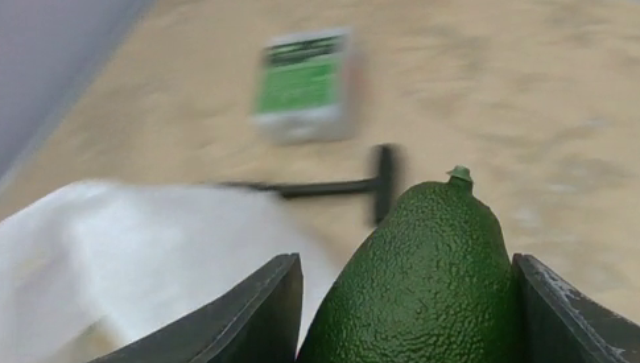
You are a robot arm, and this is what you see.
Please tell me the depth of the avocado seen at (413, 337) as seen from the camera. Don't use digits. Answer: four inches
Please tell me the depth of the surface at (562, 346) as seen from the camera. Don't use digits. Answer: four inches
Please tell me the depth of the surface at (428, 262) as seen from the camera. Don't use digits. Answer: five inches
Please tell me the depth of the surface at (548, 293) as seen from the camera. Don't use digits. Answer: four inches
